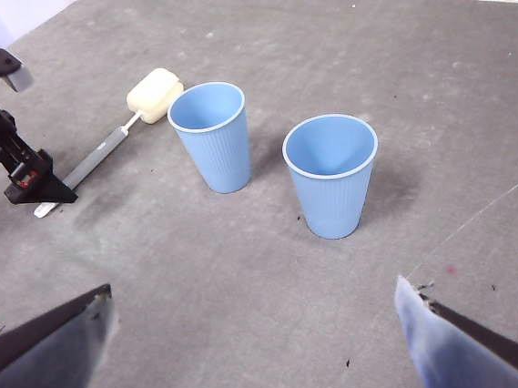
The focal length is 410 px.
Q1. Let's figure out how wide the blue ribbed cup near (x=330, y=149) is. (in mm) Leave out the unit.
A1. 72

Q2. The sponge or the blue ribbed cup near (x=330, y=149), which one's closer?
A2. blue ribbed cup

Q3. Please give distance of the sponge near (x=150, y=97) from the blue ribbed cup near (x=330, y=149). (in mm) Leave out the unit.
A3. 294

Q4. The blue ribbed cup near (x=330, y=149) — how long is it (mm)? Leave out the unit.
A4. 116

